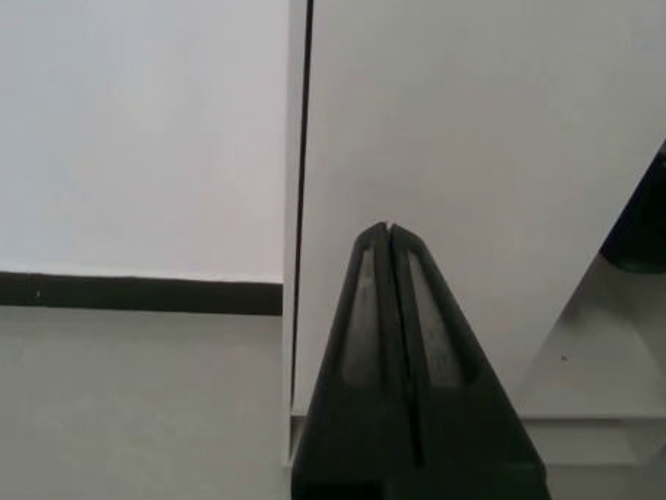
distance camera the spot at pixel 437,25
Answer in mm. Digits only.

247

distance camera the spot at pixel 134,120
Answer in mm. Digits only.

573

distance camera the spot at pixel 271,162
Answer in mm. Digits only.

613

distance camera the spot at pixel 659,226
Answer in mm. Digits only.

469

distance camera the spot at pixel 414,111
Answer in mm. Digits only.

277

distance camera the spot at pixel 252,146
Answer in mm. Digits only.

597

